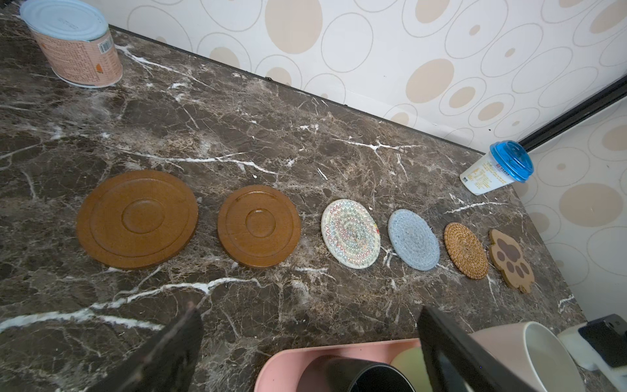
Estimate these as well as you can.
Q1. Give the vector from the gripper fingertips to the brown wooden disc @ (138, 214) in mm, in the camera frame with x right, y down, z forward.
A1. (-192, -31, 149)

